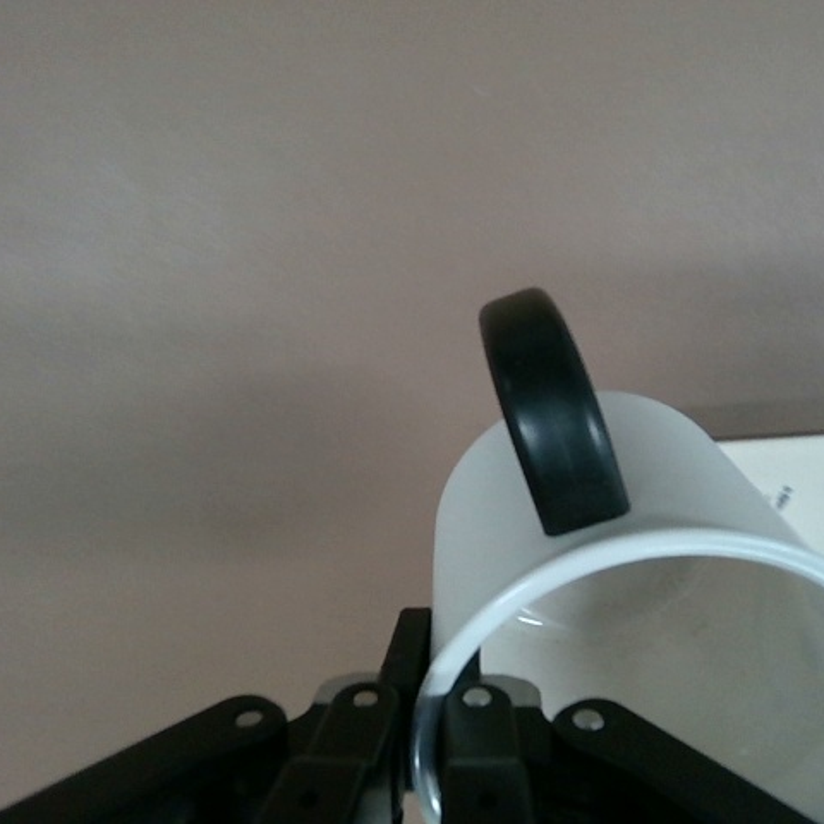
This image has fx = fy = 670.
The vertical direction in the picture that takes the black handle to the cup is down.
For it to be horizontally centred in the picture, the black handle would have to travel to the left.
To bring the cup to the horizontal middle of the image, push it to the left.
